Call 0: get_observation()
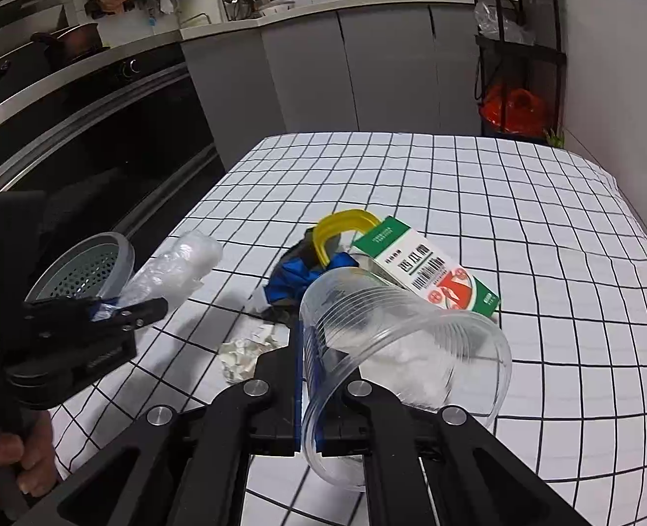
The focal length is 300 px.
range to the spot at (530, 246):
271 millimeters.
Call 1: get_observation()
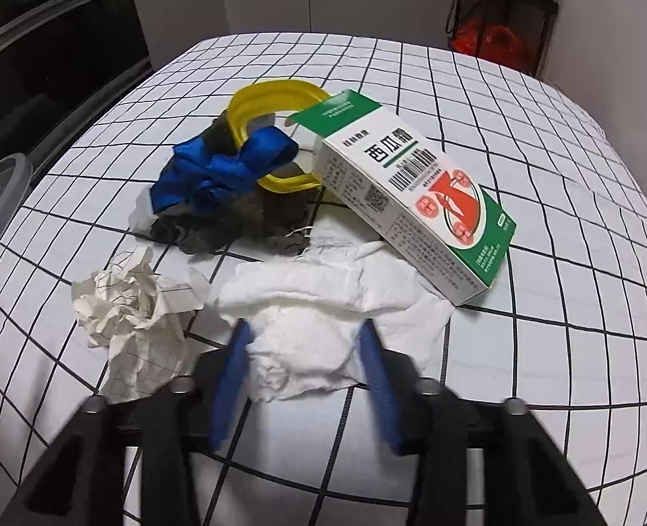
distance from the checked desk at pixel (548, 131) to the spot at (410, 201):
280 millimeters.
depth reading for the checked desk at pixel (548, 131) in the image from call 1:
247 millimeters.
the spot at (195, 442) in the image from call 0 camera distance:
64 millimeters.
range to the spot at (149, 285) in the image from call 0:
204 millimeters.
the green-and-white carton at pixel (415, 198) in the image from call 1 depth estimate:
124 millimeters.
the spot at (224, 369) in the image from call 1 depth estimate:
85 millimeters.
